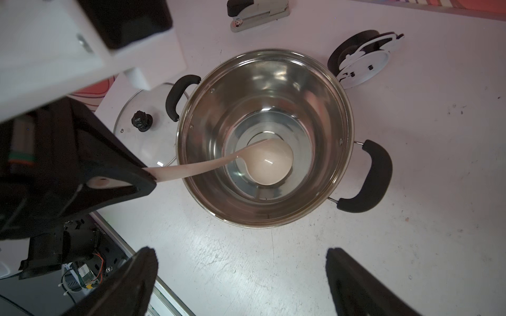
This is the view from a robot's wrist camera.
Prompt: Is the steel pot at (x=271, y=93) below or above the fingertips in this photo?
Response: above

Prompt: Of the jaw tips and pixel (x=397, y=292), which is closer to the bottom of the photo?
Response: pixel (x=397, y=292)

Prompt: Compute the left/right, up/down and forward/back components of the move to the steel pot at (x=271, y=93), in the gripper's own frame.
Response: right: 5.0 centimeters, up: 3.7 centimeters, forward: 30.2 centimeters

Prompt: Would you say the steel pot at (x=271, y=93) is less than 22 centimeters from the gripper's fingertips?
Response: no

